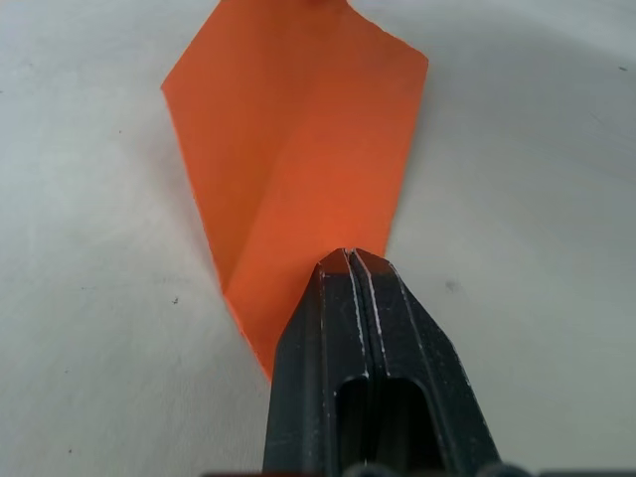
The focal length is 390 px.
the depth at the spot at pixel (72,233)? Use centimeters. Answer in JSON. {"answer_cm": 10.5}
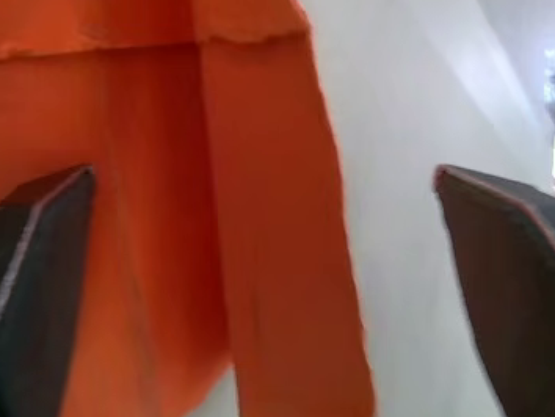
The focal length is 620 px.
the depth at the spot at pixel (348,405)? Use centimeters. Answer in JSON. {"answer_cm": 11.1}
